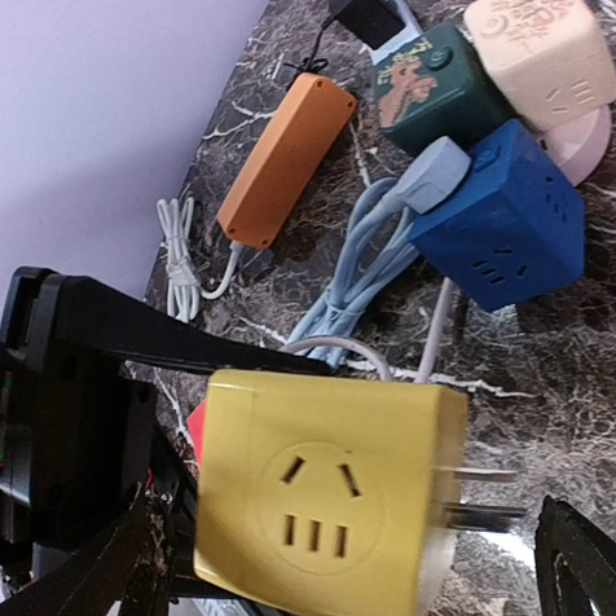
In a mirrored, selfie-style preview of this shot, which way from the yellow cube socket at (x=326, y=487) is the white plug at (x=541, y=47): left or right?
left
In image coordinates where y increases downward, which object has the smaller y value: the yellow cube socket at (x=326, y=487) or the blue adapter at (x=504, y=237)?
the blue adapter
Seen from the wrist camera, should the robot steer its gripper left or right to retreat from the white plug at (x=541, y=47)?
left
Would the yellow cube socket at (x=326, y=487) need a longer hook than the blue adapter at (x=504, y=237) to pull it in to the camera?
no
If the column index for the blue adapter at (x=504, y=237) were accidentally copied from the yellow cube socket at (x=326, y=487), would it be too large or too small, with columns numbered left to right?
too small
